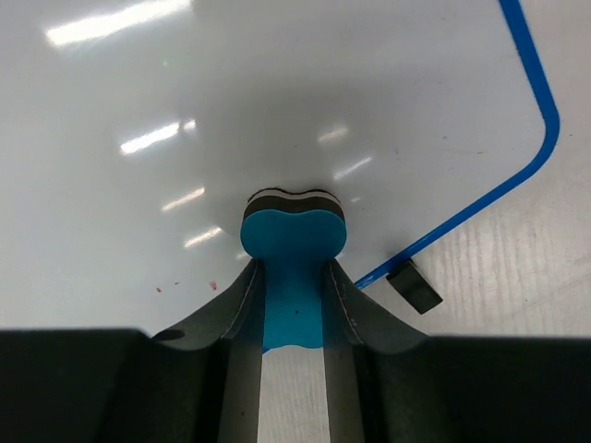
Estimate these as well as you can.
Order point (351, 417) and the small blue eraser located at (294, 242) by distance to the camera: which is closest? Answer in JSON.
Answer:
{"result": "point (351, 417)"}
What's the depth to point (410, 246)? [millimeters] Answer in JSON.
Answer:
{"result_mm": 172}
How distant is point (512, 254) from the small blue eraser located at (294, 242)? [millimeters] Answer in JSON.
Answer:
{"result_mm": 123}
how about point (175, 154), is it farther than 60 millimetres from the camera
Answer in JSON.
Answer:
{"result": true}
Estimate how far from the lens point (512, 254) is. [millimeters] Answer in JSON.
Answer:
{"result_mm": 185}
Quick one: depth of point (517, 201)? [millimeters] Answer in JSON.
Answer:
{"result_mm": 184}
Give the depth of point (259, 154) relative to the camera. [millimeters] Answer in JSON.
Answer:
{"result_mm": 140}
